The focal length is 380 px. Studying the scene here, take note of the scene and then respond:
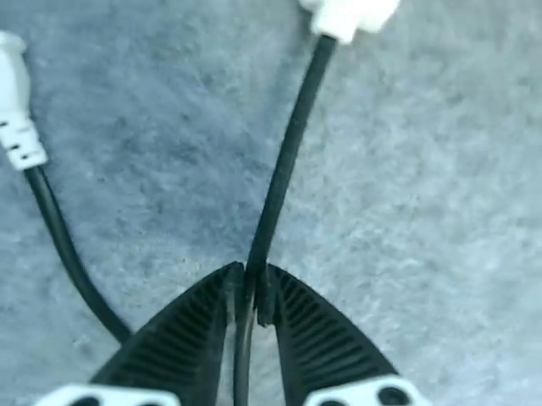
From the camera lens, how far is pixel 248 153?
0.422 ft

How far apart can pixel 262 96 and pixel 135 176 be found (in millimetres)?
50

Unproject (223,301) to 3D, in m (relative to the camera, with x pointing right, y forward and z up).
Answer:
(-0.016, 0.106, -0.027)

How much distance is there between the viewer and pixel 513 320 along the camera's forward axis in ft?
0.451

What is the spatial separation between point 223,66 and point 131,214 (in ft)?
0.194

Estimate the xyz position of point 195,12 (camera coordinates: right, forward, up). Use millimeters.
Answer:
(-27, 121, 61)

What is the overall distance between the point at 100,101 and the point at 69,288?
0.218 ft

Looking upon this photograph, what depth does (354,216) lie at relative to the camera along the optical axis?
0.433ft

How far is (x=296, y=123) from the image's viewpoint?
0.394 feet

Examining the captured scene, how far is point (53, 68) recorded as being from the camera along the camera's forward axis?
0.124m

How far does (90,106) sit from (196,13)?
0.151 feet

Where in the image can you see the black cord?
(285,161)

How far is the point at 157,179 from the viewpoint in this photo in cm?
13.0

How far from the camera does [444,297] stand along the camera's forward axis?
136mm

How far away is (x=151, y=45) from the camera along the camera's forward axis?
0.403 ft
